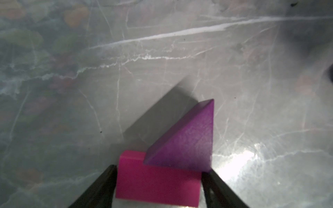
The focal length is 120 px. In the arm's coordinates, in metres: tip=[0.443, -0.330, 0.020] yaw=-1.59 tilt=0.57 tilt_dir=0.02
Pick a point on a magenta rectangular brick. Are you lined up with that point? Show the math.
Magenta rectangular brick: at (156, 185)
Going straight down, the gripper lands at: (161, 170)
Offset right in the picture ~ -0.003 m
Offset up in the picture ~ -0.004 m
Picture right, in the arm's axes = (cos(yaw), sin(yaw)) = (cos(-1.59), sin(-1.59)) = (-0.019, -1.000)
Picture up, in the arm's axes = (-sin(yaw), cos(yaw)) = (1.000, -0.019)
Move = offset right * picture right + offset up * picture up = -0.003 * (-0.019, -1.000) + (-0.004) * (1.000, -0.019) = (-0.004, 0.003) m
Goal = tip + move = (0.443, -0.330) + (-0.004, 0.003) = (0.439, -0.327) m
Distance to move = sqrt((-0.004)**2 + 0.003**2) = 0.005 m
Lined up (within 0.02 m)? 0.005 < 0.02, so yes
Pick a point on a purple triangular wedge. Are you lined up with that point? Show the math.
Purple triangular wedge: at (184, 144)
Going straight down, the gripper lands at: (161, 170)
Offset right in the picture ~ 0.016 m
Offset up in the picture ~ 0.024 m
Picture right, in the arm's axes = (cos(yaw), sin(yaw)) = (cos(-1.59), sin(-1.59)) = (-0.019, -1.000)
Picture up, in the arm's axes = (-sin(yaw), cos(yaw)) = (1.000, -0.019)
Move = offset right * picture right + offset up * picture up = 0.016 * (-0.019, -1.000) + 0.024 * (1.000, -0.019) = (0.024, -0.016) m
Goal = tip + move = (0.443, -0.330) + (0.024, -0.016) = (0.467, -0.346) m
Distance to move = sqrt(0.024**2 + (-0.016)**2) = 0.029 m
Lined up (within 0.02 m)? 0.029 >= 0.02, so no
